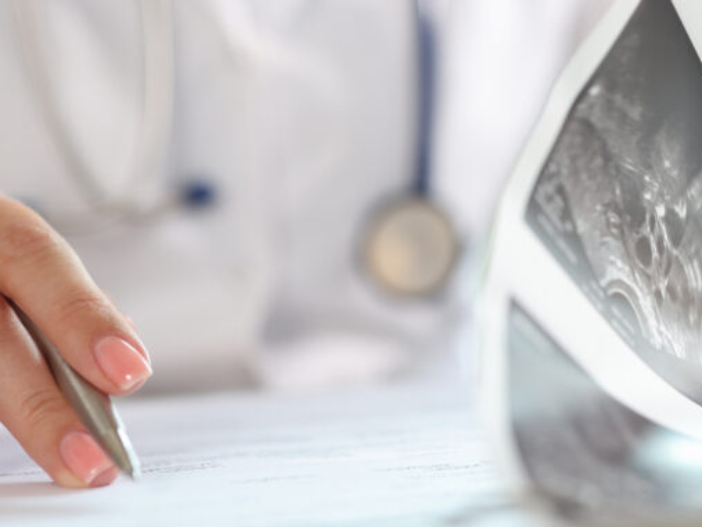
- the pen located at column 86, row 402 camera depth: 0.358 meters
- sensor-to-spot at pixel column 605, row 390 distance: 0.331 meters
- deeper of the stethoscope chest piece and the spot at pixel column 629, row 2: the stethoscope chest piece
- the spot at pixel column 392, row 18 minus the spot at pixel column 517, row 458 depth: 0.287 meters
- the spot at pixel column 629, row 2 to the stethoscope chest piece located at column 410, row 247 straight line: 0.219 meters
